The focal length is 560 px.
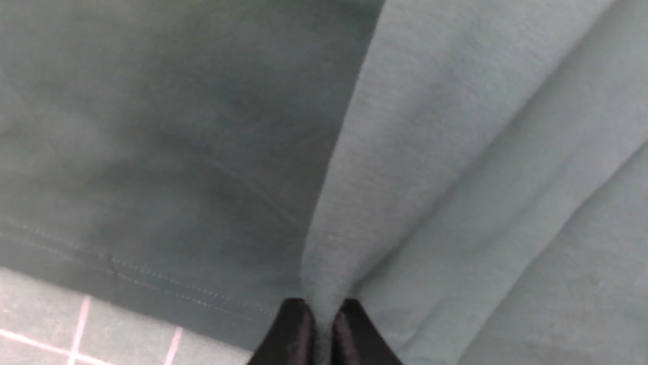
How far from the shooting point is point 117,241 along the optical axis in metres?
0.21

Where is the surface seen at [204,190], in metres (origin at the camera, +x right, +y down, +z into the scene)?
(-0.044, 0.003, 0.205)

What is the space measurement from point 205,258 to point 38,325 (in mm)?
80

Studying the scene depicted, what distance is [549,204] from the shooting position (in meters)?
0.20

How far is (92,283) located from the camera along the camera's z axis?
0.22 meters

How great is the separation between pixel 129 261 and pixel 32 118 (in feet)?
0.21

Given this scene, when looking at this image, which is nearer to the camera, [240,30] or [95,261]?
[240,30]

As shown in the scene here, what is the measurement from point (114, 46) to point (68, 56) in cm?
1.6

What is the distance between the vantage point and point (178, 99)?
0.632 ft

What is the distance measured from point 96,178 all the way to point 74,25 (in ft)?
0.18

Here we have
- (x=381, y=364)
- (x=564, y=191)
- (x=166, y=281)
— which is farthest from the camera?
(x=166, y=281)

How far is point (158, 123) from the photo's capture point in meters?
0.20

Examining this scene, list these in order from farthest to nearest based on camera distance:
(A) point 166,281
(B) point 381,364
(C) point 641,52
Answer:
(A) point 166,281, (C) point 641,52, (B) point 381,364

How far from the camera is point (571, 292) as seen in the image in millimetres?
218

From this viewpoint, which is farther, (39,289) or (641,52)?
(39,289)

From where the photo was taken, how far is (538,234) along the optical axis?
0.20 metres

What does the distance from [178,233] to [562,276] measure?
0.483ft

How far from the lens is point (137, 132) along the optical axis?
197 millimetres

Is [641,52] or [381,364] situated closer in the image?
[381,364]

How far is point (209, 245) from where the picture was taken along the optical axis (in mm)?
214

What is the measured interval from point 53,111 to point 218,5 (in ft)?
0.23

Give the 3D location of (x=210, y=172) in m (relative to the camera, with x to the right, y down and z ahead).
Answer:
(-0.041, -0.004, 0.203)

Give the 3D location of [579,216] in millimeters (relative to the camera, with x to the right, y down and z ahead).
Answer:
(92, 12, 205)
